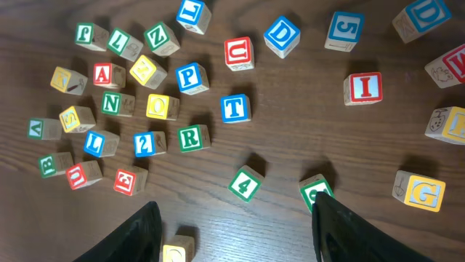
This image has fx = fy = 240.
Operator: If a robot used the yellow block near (425, 188)'s position as its estimate of where the yellow cube near (147, 72) is, which way would that estimate be off in the image, left or right?
Robot: Right
Operator: If you reflected this image in a mirror held along its side edge, would the reflection show the yellow block near (425, 188) to the right or left of the yellow cube near (147, 72)?
Robot: Left
Operator: Reading the photo row by row from the bottom, which of the red-lettered cube near (362, 84) or the yellow block near (425, 188) would you reach first?
Robot: The yellow block
Operator: As the wrist camera sees it, which direction, left or right, brings the gripper toward contact with the red-lettered cube near (362, 84)?
Robot: Right
Operator: To tow the red-lettered cube near (362, 84) toward the nearer side edge of the picture, do you pull it right?
Robot: Yes
